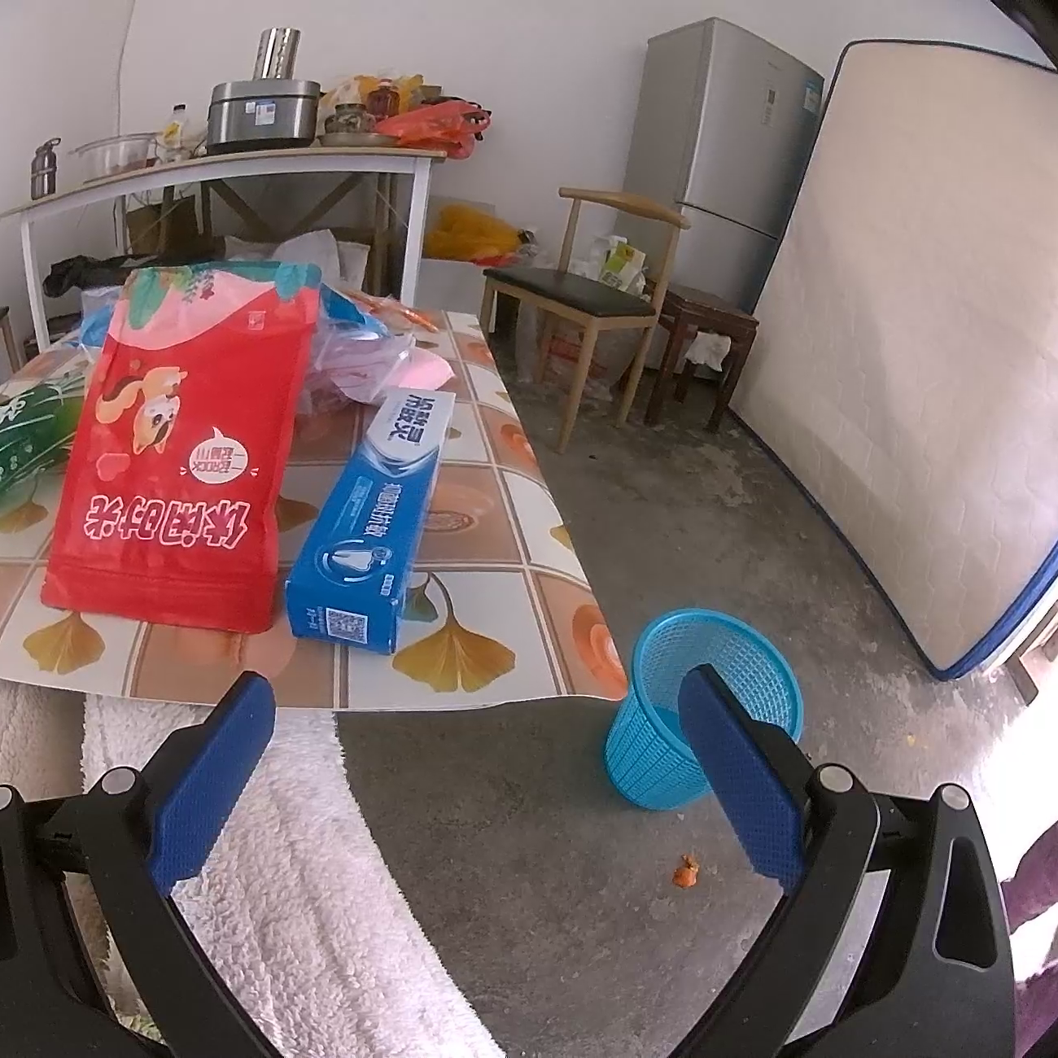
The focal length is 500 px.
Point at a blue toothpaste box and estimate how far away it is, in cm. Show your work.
Position in the image: (382, 522)
Edge pixels: (326, 499), (425, 522)
Apparent size = √((425 - 326)² + (522 - 499)²) = 102 px
Actual size ≈ 4.9 cm
Distance = focal length · actual size / apparent size = 500 · 4.9 / 102 = 24.0 cm
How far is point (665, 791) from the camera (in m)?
0.557
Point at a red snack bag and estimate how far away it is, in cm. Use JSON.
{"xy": [186, 456], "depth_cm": 20.1}
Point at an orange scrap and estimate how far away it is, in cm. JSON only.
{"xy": [687, 876], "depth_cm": 53.5}
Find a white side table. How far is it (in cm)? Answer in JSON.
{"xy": [235, 172], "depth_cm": 79.3}
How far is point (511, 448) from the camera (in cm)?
37.5
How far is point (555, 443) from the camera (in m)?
1.375
